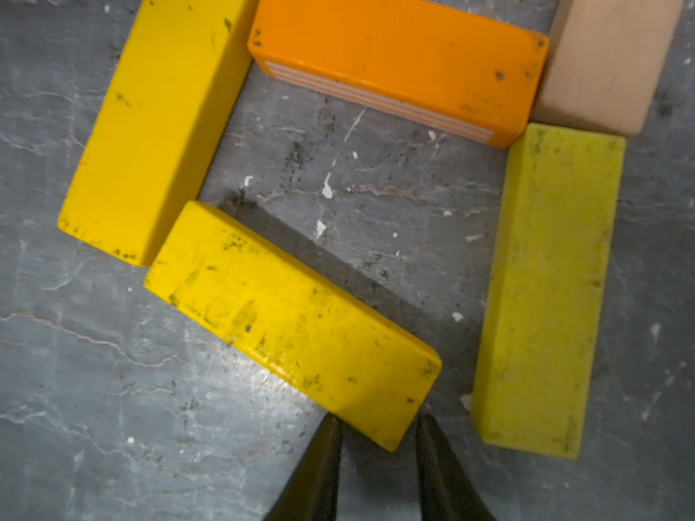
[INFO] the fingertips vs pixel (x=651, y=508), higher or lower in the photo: higher
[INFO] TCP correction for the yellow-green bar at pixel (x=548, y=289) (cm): 5 to the right / 4 up
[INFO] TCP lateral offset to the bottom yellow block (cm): 3 to the left
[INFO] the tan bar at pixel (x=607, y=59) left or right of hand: right
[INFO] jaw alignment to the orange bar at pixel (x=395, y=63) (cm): 0 to the right / 10 up
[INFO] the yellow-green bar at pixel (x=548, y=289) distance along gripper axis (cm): 1
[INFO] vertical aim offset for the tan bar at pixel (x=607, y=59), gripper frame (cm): 10 up
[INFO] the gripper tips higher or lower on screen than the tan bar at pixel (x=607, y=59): lower
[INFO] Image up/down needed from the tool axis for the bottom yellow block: up
